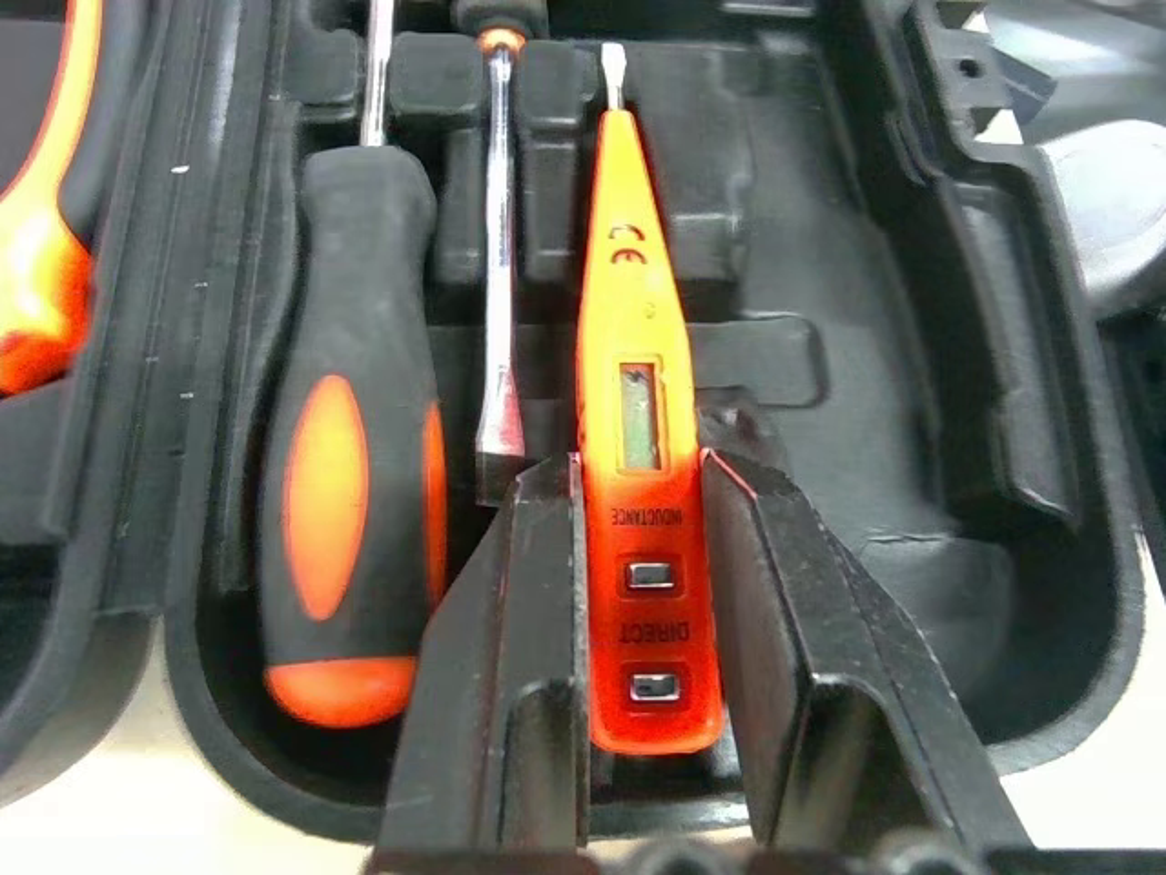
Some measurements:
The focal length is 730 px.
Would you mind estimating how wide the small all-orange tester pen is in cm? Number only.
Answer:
1.6
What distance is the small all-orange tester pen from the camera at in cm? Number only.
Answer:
9.9
